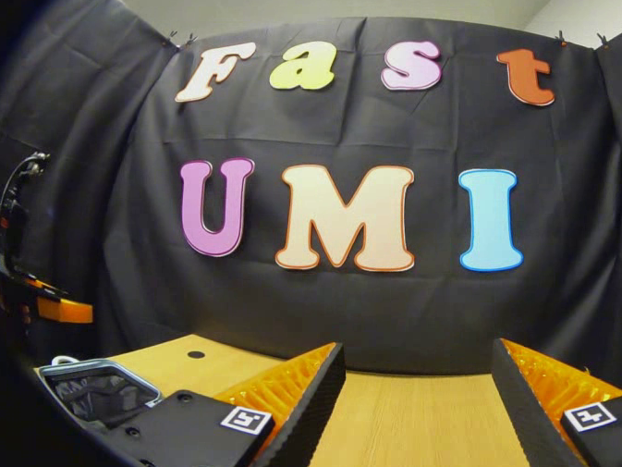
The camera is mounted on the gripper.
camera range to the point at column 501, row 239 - 65.0 cm
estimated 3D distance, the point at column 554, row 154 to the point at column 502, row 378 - 86.6 cm
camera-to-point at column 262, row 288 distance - 80.5 cm
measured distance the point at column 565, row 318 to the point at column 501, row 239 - 37.1 cm
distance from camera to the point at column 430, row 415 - 49.1 cm
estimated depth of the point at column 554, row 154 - 62.2 cm
